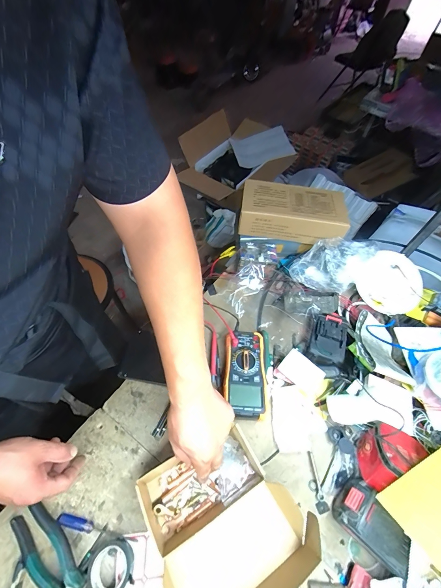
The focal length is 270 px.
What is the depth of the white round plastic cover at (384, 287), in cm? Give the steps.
Edge pixels: (354, 282), (422, 282)
Real size across the line of sight ≈ 17.1 cm
Size in the image = 422 − 354 = 68 px
Distance from the camera = focal length × real size ÷ size in the image = 270 × 17.1 ÷ 68 = 67.9 cm
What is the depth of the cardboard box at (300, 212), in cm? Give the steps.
Edge pixels: (240, 208), (349, 223)
Real size across the line of sight ≈ 28.3 cm
Size in the image = √((349 − 240)² + (223 − 208)²) = 110 px
Distance from the camera = focal length × real size ÷ size in the image = 270 × 28.3 ÷ 110 = 69.5 cm
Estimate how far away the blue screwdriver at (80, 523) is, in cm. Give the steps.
Edge pixels: (57, 517), (104, 532)
Real size across the line of sight ≈ 7.7 cm
Size in the image = √((104 − 57)² + (532 − 517)²) = 49 px
Distance from the camera = focal length × real size ÷ size in the image = 270 × 7.7 ÷ 49 = 42.4 cm
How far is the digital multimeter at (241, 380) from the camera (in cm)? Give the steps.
Edge pixels: (244, 332), (244, 418)
Real size across the line of sight ≈ 17.6 cm
Size in the image = 418 − 332 = 86 px
Distance from the camera = focal length × real size ÷ size in the image = 270 × 17.6 ÷ 86 = 55.3 cm
